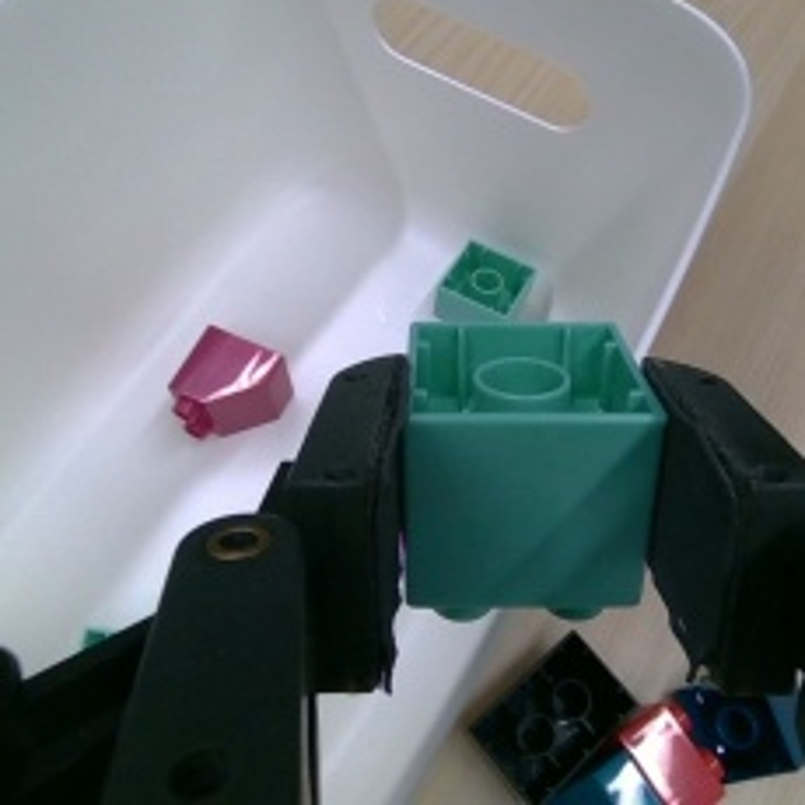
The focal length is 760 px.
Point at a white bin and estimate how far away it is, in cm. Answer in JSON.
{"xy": [159, 159], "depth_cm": 27.0}
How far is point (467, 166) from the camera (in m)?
0.305
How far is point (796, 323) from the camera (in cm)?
34.5
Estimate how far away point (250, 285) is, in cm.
32.6
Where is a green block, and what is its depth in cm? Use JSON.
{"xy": [509, 435], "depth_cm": 8.5}
